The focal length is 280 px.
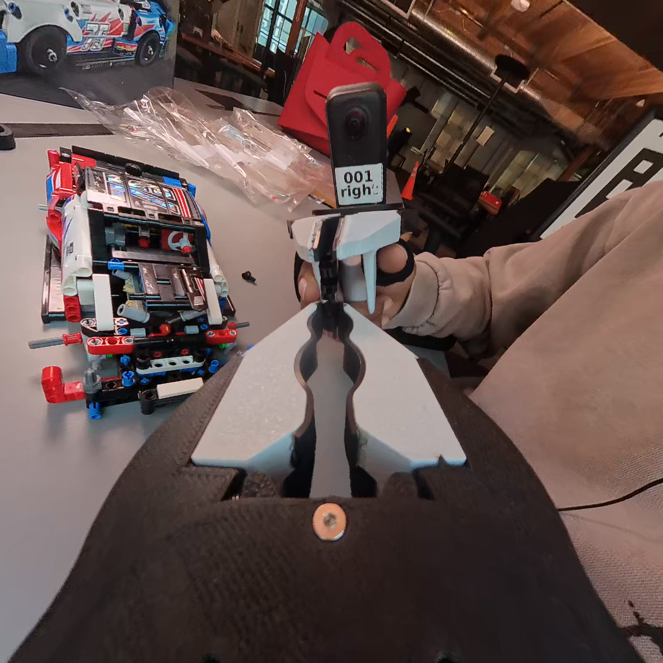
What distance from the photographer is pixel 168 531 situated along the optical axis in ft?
0.17

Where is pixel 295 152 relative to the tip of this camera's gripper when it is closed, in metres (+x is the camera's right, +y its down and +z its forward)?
(-0.065, -0.313, 0.355)

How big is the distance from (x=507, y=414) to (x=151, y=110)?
65.0 cm

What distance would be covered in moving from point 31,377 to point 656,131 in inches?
38.83

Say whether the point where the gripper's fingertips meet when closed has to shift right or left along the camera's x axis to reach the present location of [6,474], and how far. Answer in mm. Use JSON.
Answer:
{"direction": "left", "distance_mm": 150}

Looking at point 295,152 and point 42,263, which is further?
point 295,152

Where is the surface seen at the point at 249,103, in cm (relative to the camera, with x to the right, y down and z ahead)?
(-31.0, -86.8, 105.7)

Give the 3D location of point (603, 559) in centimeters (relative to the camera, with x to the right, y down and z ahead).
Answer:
(15.3, 12.8, 15.6)

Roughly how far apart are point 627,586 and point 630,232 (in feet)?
0.89

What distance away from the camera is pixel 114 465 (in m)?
0.15

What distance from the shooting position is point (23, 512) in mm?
123

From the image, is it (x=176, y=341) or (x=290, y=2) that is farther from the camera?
(x=290, y=2)

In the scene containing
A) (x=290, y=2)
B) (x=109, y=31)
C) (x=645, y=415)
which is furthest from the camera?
(x=290, y=2)

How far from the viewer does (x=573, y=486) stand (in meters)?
0.18

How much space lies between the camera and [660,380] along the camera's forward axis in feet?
0.57

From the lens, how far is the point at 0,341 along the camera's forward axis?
166mm

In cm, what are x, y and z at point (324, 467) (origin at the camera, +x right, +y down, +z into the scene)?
(-0.5, 9.7, 19.8)

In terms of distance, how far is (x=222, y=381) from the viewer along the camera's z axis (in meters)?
0.09

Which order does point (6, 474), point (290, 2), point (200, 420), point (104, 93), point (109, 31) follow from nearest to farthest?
point (200, 420) < point (6, 474) < point (109, 31) < point (104, 93) < point (290, 2)

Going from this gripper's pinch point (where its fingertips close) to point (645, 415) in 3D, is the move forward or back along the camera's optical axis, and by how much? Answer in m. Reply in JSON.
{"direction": "forward", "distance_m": 0.020}

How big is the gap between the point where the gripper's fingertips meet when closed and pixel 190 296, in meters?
0.10

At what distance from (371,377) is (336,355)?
202 millimetres

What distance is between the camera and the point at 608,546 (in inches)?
6.19

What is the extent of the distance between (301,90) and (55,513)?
3.512ft

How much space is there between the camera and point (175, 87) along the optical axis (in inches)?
27.41

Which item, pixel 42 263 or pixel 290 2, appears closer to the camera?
pixel 42 263

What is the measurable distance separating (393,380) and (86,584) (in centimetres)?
7.7
